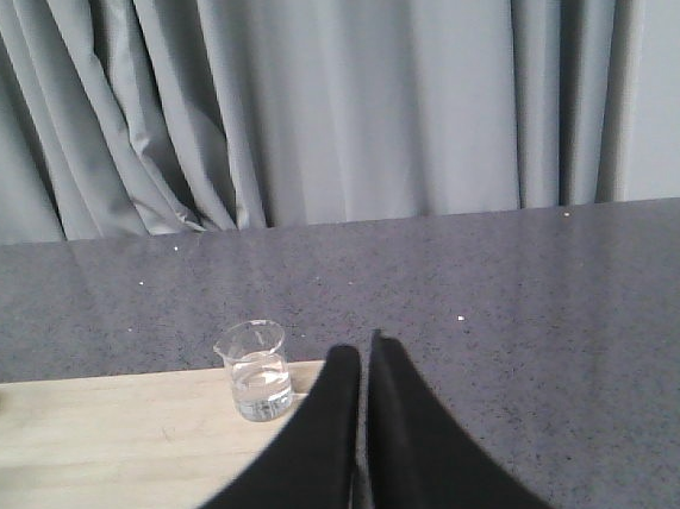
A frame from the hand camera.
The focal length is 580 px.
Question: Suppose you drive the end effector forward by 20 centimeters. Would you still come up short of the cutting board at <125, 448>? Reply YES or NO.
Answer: YES

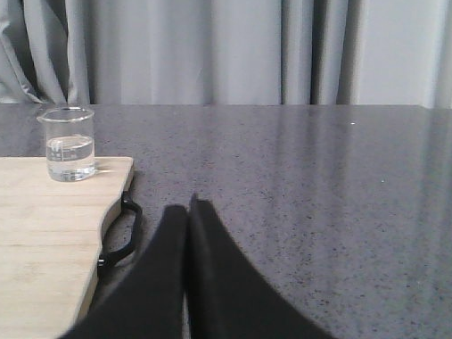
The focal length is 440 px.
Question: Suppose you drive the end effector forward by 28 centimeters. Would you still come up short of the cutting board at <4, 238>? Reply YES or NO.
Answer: NO

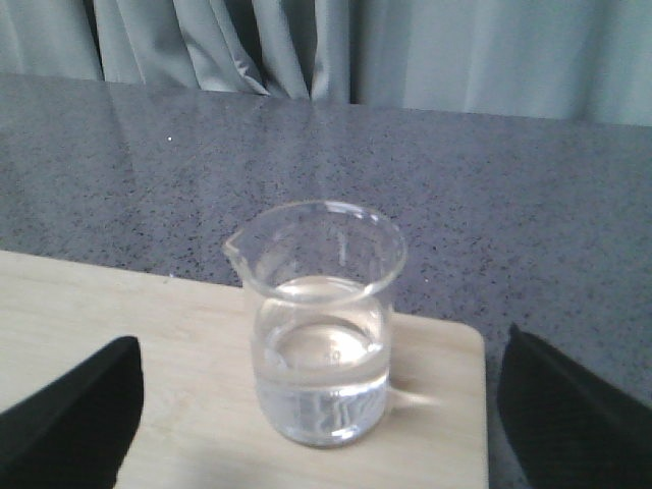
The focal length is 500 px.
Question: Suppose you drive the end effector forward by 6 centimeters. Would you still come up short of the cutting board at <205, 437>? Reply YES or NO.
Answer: NO

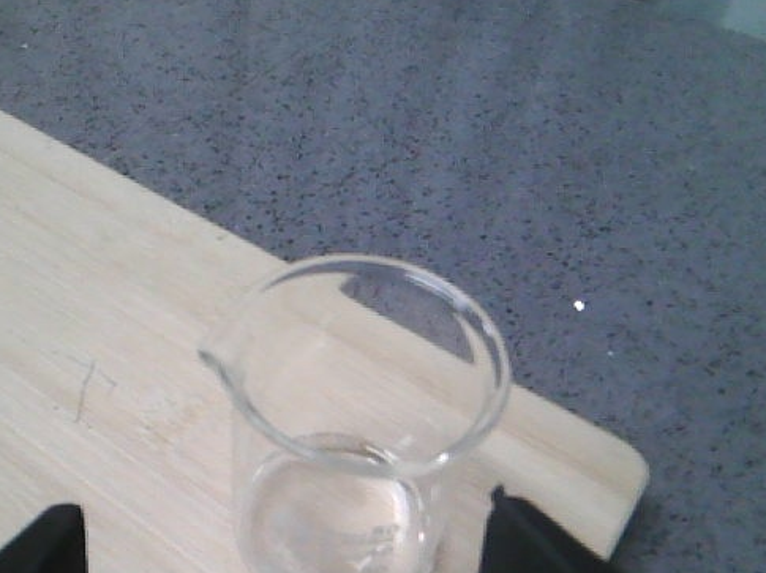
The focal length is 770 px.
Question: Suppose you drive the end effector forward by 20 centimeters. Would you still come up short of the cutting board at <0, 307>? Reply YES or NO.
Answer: NO

